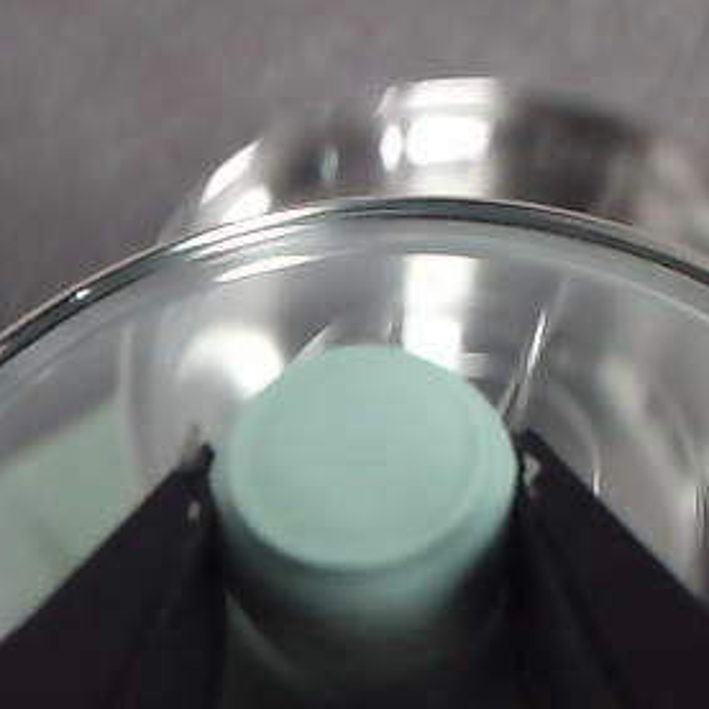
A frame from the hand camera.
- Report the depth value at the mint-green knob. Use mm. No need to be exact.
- 105 mm
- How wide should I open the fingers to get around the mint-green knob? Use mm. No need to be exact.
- 26 mm
